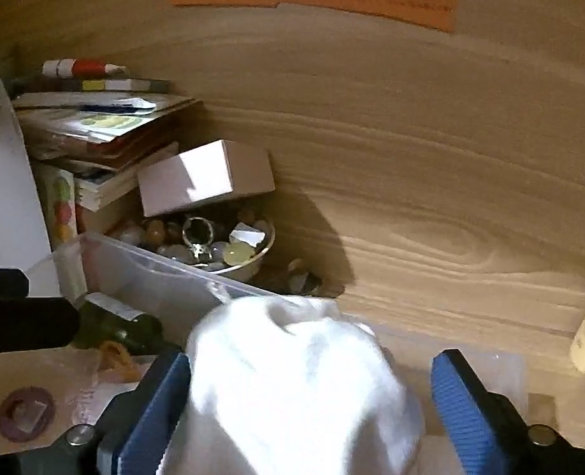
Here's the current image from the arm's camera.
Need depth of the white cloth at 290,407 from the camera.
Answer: 9.4 centimetres
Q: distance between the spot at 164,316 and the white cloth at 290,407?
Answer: 15.9 centimetres
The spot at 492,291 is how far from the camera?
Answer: 28.4 centimetres
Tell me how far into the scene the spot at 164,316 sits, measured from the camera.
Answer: 23.2 centimetres
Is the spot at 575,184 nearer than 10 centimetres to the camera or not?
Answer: no
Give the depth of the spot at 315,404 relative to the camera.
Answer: 9.2 centimetres
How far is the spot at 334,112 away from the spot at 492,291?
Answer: 18.6 centimetres
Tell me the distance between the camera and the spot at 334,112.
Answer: 26.6 centimetres
